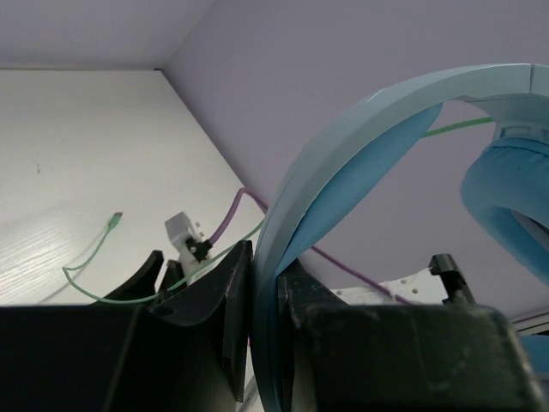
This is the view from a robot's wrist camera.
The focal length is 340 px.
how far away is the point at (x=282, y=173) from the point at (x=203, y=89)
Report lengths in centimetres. 30.6 cm or so.
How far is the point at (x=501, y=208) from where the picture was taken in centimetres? Estimated at 15.2 cm.
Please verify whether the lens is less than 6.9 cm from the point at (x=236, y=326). no
